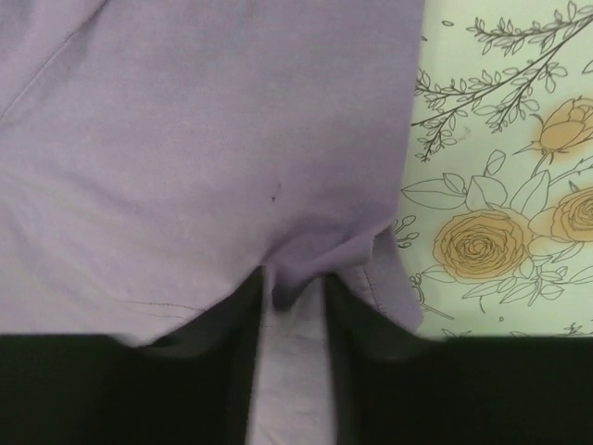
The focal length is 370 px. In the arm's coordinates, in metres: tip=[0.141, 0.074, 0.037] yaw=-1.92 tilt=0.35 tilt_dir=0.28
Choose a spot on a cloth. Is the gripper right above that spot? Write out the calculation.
Cloth: at (192, 143)
Spot straight below the gripper: (296, 263)
Gap right in the image ≈ -0.043 m
Gap up in the image ≈ 0.046 m
Image right, in the arm's axes = (cos(yaw), sin(yaw)) = (cos(-1.92), sin(-1.92)) = (-0.342, -0.940)
Image up, in the arm's axes = (-sin(yaw), cos(yaw)) = (0.940, -0.342)
Move = gap right · image right + gap up · image up = -0.043 · (-0.342, -0.940) + 0.046 · (0.940, -0.342) = (0.058, 0.025) m
New position = tip + move = (0.141, 0.074) + (0.058, 0.025) = (0.199, 0.099) m
Length of the move = √(0.058² + 0.025²) = 0.063 m
Lined up (within 0.02 m)? 0.063 ≥ 0.02, so no
